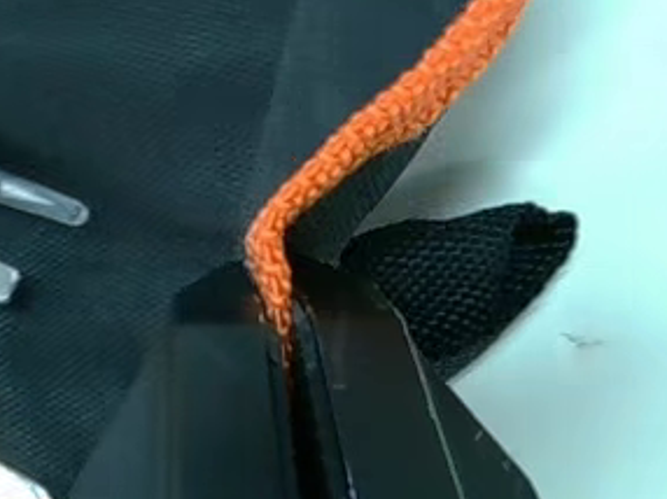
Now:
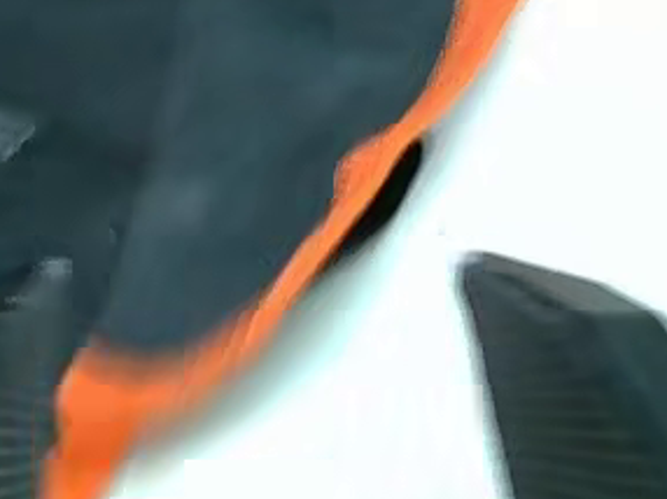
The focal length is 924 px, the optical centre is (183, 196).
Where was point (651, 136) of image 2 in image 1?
out of view
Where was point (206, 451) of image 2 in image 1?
out of view
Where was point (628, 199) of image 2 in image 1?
out of view
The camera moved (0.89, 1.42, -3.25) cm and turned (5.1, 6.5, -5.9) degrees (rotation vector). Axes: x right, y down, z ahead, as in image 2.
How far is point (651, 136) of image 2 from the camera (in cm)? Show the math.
Same point in image 1: out of view, so can't triangulate
Depth: about 13.3 cm
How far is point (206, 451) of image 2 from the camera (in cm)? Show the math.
Same point in image 1: out of view, so can't triangulate
Depth: about 13.4 cm
